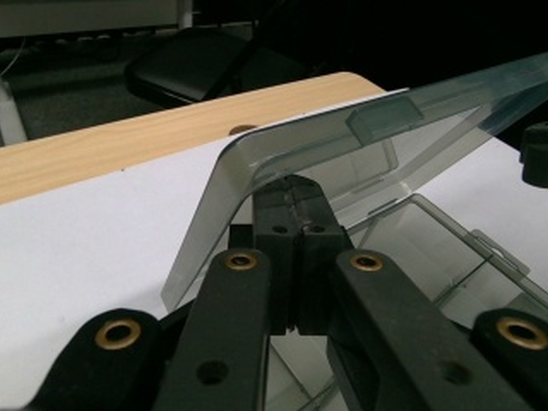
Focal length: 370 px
distance camera to the spot at (x=310, y=327) (cm): 8.4
distance camera to the spot at (x=156, y=156) (cm): 35.4
distance camera to the spot at (x=458, y=307) (cm): 22.5
distance camera to the spot at (x=408, y=259) (cm): 24.1
distance camera to the spot at (x=252, y=141) (cm): 8.9
distance camera to the spot at (x=495, y=381) (cm): 4.7
